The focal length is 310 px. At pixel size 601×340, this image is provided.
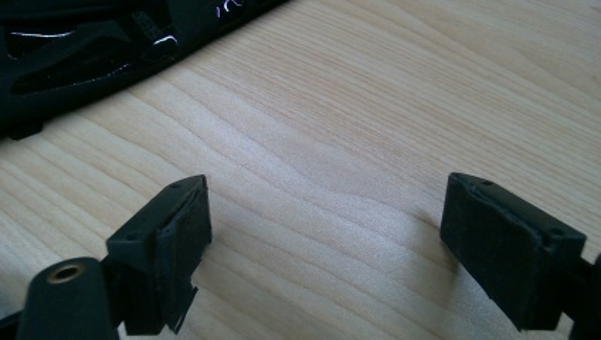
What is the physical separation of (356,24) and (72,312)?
16.1 centimetres

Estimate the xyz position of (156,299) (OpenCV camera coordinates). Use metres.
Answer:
(-0.029, 0.026, 0.061)

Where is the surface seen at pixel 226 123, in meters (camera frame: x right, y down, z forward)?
(-0.030, -0.019, 0.127)

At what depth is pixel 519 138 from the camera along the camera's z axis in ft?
0.414

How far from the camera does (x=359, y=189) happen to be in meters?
0.113

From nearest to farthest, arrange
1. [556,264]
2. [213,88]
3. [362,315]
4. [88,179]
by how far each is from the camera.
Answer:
[556,264] < [362,315] < [88,179] < [213,88]

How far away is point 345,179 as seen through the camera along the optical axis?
115 millimetres

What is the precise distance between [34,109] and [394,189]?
0.140 m

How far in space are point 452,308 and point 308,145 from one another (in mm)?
74

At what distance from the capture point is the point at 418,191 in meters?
0.113

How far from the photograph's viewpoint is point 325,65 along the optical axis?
144 mm

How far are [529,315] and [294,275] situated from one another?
6.0 cm

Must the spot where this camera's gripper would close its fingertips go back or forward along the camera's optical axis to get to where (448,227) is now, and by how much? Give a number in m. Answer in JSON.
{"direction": "back", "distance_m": 0.023}

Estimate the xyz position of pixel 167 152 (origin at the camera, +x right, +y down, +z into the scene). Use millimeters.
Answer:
(-51, -7, 120)

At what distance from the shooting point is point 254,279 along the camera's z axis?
0.318ft

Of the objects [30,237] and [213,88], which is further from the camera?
[213,88]

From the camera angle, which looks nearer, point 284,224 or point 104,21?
point 284,224

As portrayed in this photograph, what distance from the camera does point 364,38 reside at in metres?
0.153

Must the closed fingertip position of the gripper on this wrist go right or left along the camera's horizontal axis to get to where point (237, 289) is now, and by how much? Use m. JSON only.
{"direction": "left", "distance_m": 0.028}

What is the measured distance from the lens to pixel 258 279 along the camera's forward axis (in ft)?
0.318

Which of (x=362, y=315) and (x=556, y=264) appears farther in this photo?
(x=362, y=315)

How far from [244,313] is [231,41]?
0.403 feet

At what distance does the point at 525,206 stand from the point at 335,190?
0.059m

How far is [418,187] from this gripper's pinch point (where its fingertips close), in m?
0.035

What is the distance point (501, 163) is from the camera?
0.394ft

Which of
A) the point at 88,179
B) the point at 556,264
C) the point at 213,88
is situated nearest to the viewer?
the point at 556,264

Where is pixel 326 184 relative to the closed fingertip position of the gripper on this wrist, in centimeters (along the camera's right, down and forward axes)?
(0.1, -0.1, 0.1)
